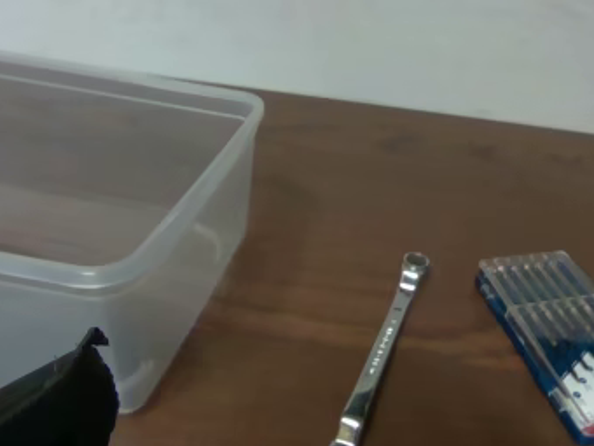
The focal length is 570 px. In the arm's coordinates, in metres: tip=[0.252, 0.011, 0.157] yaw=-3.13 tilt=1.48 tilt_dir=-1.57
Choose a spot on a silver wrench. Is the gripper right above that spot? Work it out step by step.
Silver wrench: at (376, 364)
Going straight down, the gripper lands: below the picture
Offset right in the picture ~ 0.013 m
Offset up in the picture ~ 0.160 m
Picture right, in the arm's axes = (cos(yaw), sin(yaw)) = (cos(-3.13), sin(-3.13)) = (-1.000, -0.012)
Picture up, in the arm's axes = (-sin(yaw), cos(yaw)) = (0.012, -1.000)
Move = offset right * picture right + offset up * picture up = 0.013 * (-1.000, -0.012) + 0.160 * (0.012, -1.000) = (-0.011, -0.160) m
Target = tip + move = (0.252, 0.011) + (-0.011, -0.160) = (0.241, -0.149) m
Distance to move = sqrt((-0.011)**2 + (-0.160)**2) = 0.160 m
Lined up (within 0.02 m)? 0.160 >= 0.02, so no
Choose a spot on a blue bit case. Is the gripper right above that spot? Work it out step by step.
Blue bit case: at (568, 345)
Going straight down, the gripper lands: below the picture
Offset right in the picture ~ 0.126 m
Offset up in the picture ~ 0.179 m
Picture right, in the arm's axes = (cos(yaw), sin(yaw)) = (cos(-3.13), sin(-3.13)) = (-1.000, -0.012)
Picture up, in the arm's axes = (-sin(yaw), cos(yaw)) = (0.012, -1.000)
Move = offset right * picture right + offset up * picture up = 0.126 * (-1.000, -0.012) + 0.179 * (0.012, -1.000) = (-0.124, -0.181) m
Target = tip + move = (0.252, 0.011) + (-0.124, -0.181) = (0.128, -0.170) m
Distance to move = sqrt((-0.124)**2 + (-0.181)**2) = 0.219 m
Lined up (within 0.02 m)? 0.219 >= 0.02, so no
